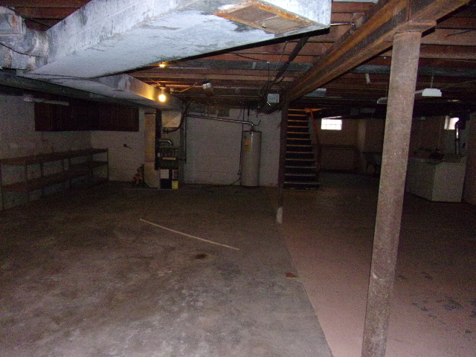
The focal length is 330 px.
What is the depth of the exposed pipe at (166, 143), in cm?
821.8
